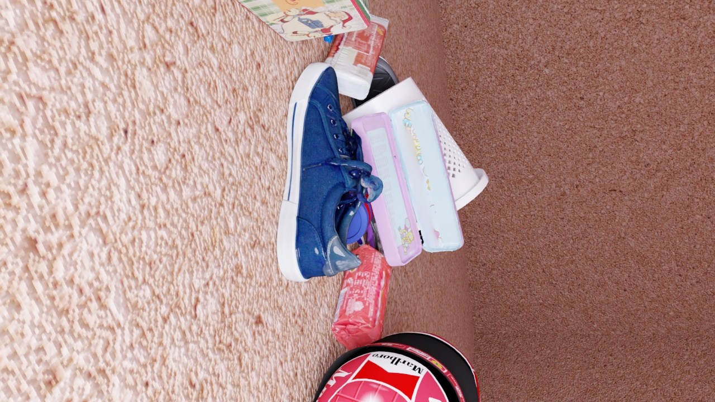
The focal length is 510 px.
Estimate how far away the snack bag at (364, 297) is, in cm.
76.7
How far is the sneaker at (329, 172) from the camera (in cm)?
62.6
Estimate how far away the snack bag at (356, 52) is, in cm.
81.6
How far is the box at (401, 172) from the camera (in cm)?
69.8
